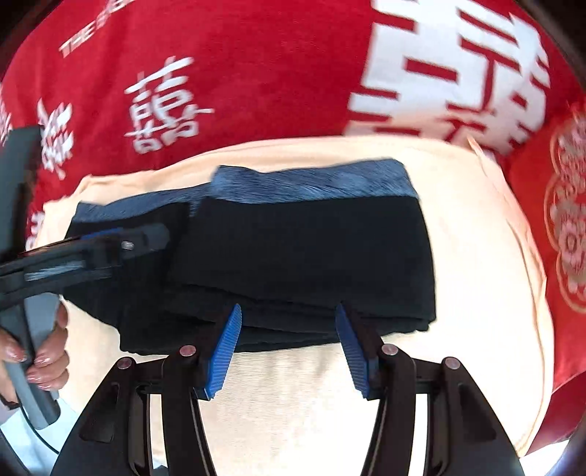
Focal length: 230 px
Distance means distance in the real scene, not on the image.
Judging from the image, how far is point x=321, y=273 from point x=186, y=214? 18.1 cm.
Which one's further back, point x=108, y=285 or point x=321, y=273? Point x=108, y=285.
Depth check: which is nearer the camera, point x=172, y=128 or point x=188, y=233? Point x=188, y=233.
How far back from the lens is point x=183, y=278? 18.3 cm.
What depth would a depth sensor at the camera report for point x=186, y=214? 25.4 cm.
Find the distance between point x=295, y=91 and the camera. 22.9 cm.
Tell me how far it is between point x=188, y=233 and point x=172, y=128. 19.3 cm.
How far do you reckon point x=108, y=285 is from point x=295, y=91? 35.9 cm.
